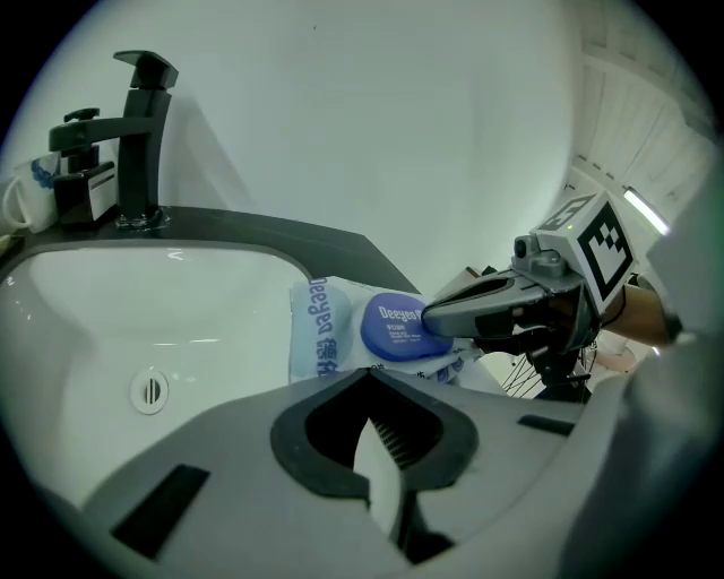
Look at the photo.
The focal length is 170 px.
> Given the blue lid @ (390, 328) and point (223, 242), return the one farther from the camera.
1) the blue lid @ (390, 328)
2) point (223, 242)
2) point (223, 242)
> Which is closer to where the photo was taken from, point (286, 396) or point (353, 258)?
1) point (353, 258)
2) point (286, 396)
2) point (286, 396)
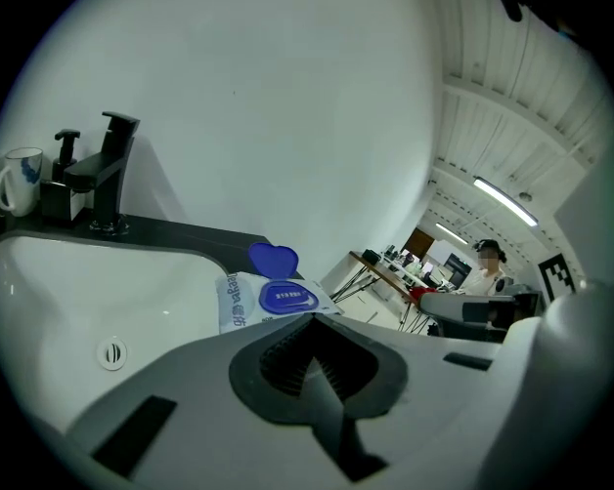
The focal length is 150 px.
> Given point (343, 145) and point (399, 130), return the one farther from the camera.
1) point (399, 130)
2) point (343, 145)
1) point (399, 130)
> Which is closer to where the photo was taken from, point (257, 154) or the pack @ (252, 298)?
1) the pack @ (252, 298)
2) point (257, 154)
1) the pack @ (252, 298)
